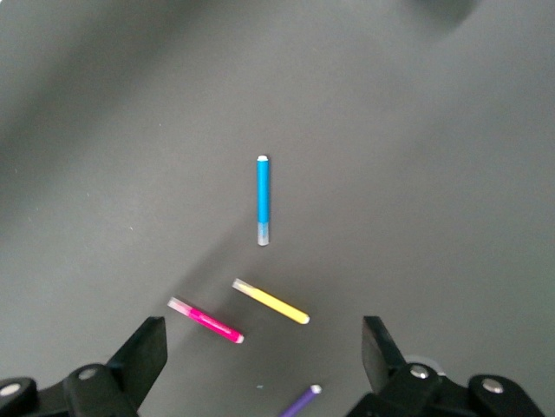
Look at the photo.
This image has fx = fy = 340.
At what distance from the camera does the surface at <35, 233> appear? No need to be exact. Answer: ~53 cm
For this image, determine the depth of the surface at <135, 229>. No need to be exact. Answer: ~52 cm
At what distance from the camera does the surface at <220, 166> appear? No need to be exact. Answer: ~50 cm
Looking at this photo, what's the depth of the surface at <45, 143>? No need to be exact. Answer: ~50 cm
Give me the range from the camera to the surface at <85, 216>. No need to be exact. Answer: ~52 cm
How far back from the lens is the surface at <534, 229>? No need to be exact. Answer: ~50 cm
